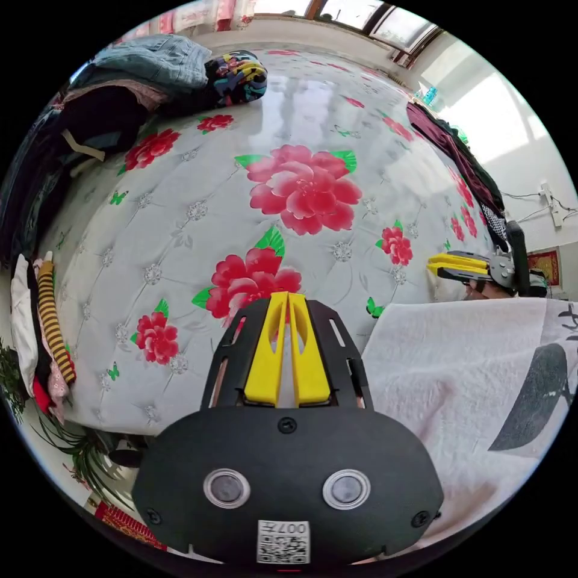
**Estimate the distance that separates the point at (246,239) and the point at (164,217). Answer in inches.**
6.3

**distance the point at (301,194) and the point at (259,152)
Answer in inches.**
5.2

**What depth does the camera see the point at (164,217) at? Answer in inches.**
8.9

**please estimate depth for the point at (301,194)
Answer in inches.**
10.5

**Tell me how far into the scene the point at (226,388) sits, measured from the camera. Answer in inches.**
2.4

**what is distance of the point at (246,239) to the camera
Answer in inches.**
9.7

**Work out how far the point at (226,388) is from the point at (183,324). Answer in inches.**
8.4

